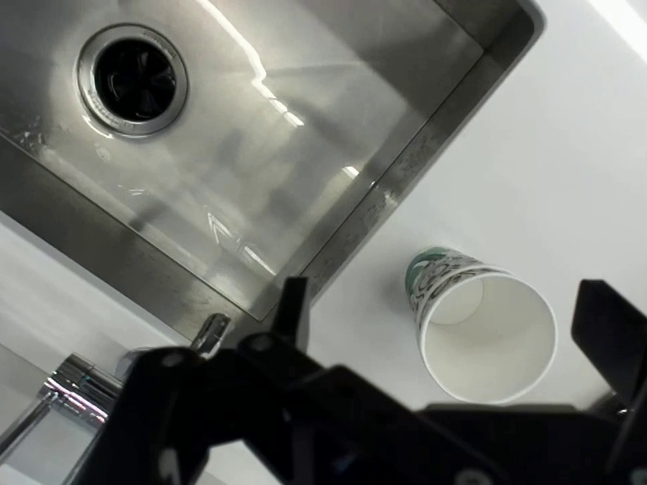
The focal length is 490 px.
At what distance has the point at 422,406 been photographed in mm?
479

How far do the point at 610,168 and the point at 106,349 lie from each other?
478 millimetres

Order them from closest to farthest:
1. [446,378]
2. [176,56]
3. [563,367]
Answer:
[446,378]
[563,367]
[176,56]

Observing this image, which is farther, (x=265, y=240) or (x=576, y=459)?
(x=265, y=240)

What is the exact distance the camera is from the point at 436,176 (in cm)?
42.2

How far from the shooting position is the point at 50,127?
566 millimetres

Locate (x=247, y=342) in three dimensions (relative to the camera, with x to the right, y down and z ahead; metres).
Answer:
(-0.018, 0.023, 0.116)

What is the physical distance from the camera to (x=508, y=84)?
1.332 ft

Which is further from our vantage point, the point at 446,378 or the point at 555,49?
the point at 555,49

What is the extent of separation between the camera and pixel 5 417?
1.303ft

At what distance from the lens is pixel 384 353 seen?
1.516 ft

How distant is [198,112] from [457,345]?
38.0cm

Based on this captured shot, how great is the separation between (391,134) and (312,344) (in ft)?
0.871

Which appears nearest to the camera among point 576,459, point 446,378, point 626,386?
point 576,459

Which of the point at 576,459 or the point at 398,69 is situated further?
the point at 398,69

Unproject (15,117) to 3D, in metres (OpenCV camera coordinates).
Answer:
(-0.338, -0.137, 0.562)

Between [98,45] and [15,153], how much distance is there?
15.1cm

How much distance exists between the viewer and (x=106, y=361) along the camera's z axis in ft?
1.497

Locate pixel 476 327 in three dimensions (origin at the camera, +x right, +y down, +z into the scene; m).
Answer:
(0.126, 0.070, 0.402)

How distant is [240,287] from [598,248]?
1.306 ft

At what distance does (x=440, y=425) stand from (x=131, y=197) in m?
0.561

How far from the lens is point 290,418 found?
9.8 cm

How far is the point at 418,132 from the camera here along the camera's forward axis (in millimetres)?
574
